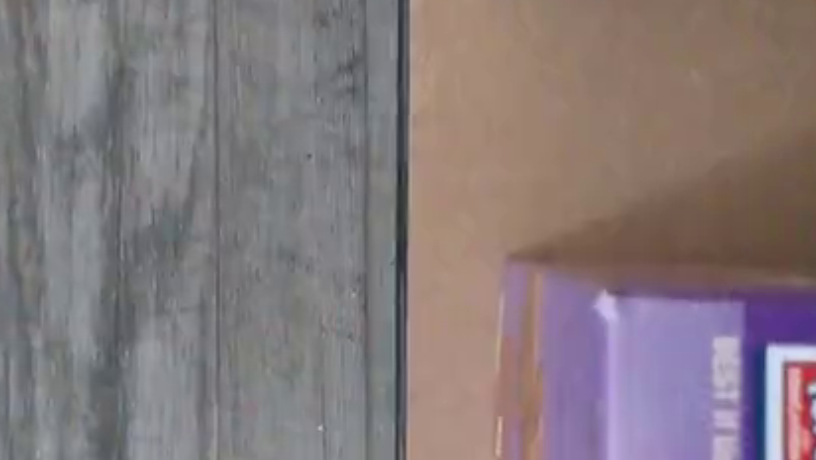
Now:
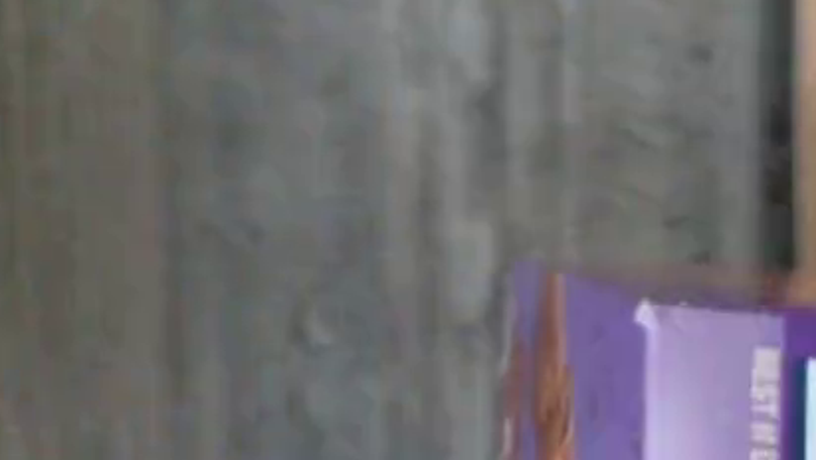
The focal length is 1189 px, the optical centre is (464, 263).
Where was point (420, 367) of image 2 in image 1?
[17, 191]
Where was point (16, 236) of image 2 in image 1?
out of view
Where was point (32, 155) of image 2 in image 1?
out of view
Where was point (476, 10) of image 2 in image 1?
out of view
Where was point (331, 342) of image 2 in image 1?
out of view
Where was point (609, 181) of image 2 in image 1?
out of view
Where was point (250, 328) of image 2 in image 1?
out of view
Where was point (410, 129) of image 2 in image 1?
out of view
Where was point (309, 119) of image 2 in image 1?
out of view
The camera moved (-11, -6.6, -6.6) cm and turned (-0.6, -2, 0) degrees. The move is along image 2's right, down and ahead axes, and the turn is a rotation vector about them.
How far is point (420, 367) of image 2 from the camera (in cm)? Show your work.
In image 1: (17, 191)
Lens distortion: small
Corrected for the turn = (17, 191) rotated by (0.6, 2, 0) degrees = (63, 179)
Shift in x = 63 − 420 = -357 px
Pixels from centre = 63 − 464 = -401 px
Depth = (focal length × move right − pixels from centre × move ahead) / shift = (1189 × (-11) − (-401) × (-6.6)) / (-357) = (-13079 − 2646.6) / (-357) = -15725.6 / (-357) = 44.0 cm
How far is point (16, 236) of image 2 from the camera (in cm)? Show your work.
In image 1: out of view, so can't triangulate
Depth ≈ 44.6 cm
